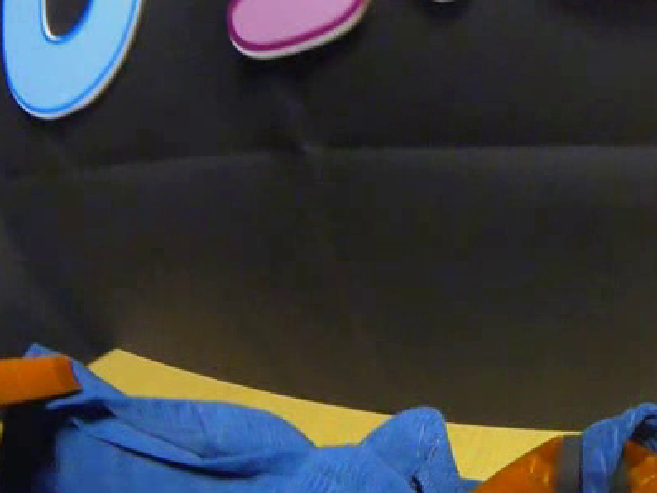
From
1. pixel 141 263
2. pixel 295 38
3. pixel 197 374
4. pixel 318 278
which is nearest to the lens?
pixel 295 38

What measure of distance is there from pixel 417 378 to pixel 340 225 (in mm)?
141

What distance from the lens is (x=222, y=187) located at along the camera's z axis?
15.26 inches

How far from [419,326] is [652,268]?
16.2 centimetres

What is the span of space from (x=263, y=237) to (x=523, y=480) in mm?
299

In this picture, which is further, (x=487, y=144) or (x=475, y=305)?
(x=475, y=305)

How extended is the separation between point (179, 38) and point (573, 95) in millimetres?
282

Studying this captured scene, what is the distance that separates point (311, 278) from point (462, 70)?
7.89 inches

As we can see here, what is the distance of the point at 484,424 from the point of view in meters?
0.376

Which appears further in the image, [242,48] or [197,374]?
[197,374]

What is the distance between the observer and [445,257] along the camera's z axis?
0.304m

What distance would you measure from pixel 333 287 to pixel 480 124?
6.85 inches

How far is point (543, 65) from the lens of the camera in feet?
0.707

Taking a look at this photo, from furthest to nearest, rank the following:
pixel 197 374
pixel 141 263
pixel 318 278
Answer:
pixel 197 374, pixel 141 263, pixel 318 278

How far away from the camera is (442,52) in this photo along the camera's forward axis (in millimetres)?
242

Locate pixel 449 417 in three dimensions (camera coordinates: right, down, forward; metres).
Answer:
(0.084, 0.153, 0.392)

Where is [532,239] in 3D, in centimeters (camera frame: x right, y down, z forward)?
(10.8, -0.4, 26.6)

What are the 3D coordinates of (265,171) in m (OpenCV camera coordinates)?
(-0.045, -0.054, 0.353)

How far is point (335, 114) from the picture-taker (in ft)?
0.981

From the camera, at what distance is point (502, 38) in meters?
0.221

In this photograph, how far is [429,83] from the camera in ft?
0.836

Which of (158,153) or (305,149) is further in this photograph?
(158,153)

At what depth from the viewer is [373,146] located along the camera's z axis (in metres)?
0.294
